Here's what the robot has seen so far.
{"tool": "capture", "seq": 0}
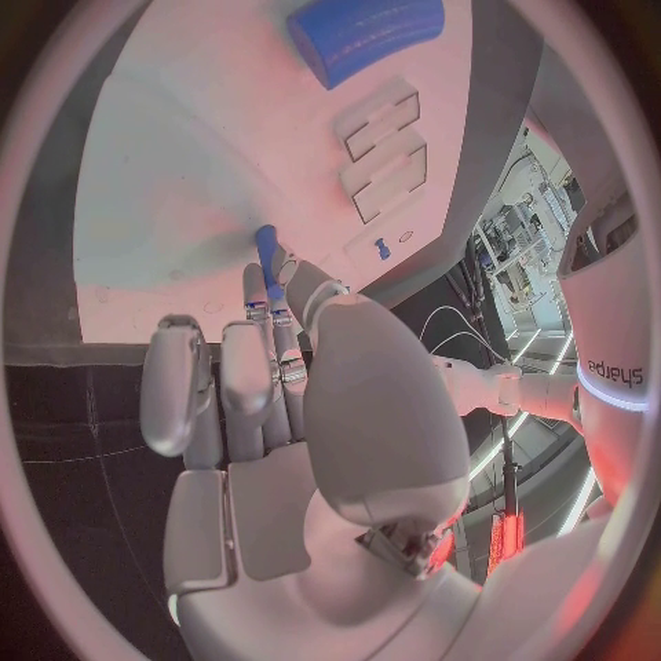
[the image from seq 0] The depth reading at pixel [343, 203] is 15.0 centimetres.
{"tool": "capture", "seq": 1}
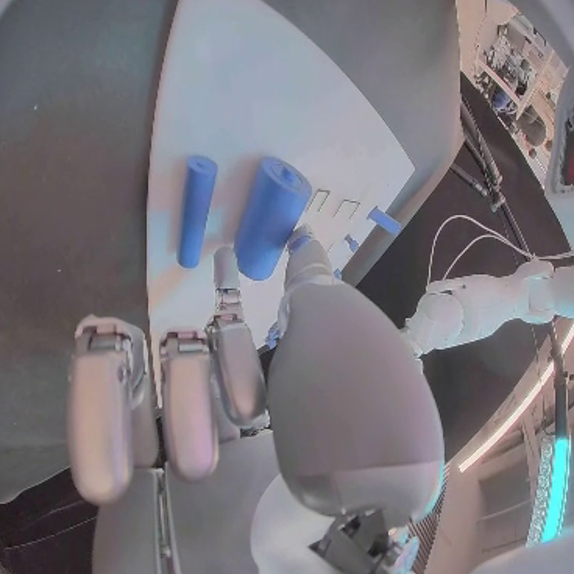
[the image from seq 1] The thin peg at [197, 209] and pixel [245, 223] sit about 3.8 centimetres from each other.
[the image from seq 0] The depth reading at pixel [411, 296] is 70.8 centimetres.
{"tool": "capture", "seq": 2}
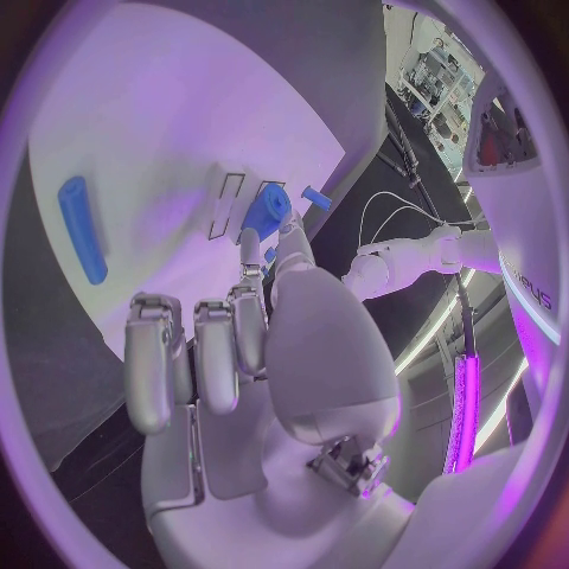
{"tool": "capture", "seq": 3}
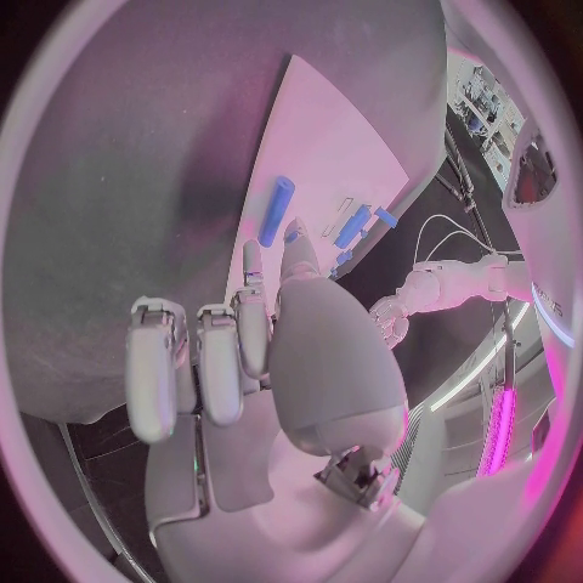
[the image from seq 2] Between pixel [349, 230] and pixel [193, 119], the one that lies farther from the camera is pixel [349, 230].
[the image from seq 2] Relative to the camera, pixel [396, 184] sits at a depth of 53.7 centimetres.
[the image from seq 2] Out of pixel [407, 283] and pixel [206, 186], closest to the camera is pixel [206, 186].
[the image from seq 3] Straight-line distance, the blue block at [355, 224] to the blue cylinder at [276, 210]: 13.7 centimetres.
